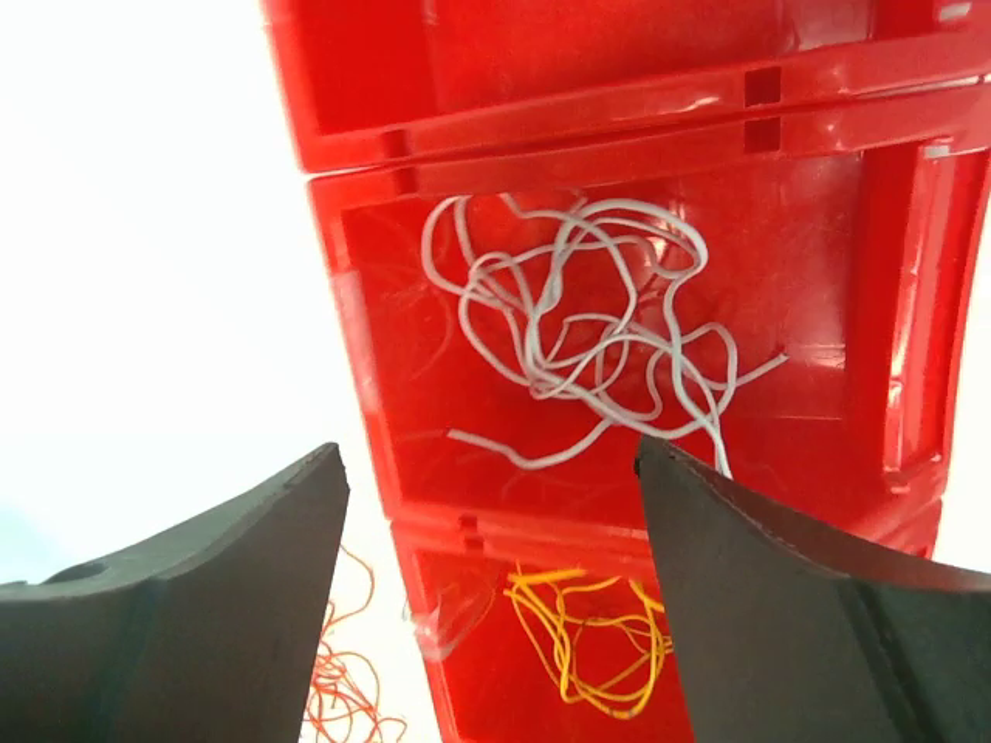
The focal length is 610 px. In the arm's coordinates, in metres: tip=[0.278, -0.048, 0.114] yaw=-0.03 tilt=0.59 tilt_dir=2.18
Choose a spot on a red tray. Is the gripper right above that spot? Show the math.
Red tray: at (390, 81)
Going straight down, the gripper lands at: (592, 326)
Gap right in the picture ≈ -0.064 m
Gap up in the picture ≈ 0.087 m
Picture right, in the arm's axes = (cos(yaw), sin(yaw)) = (cos(-0.03), sin(-0.03)) = (1.000, -0.030)
Picture up, in the arm's axes = (-sin(yaw), cos(yaw)) = (0.030, 1.000)
Move = gap right × picture right + gap up × picture up = -0.064 × (1.000, -0.030) + 0.087 × (0.030, 1.000) = (-0.061, 0.089) m
Goal = tip + move = (0.278, -0.048) + (-0.061, 0.089) = (0.217, 0.041) m
Length of the move = √((-0.061)² + 0.089²) = 0.108 m
Lined up (within 0.02 m)? 0.108 ≥ 0.02, so no
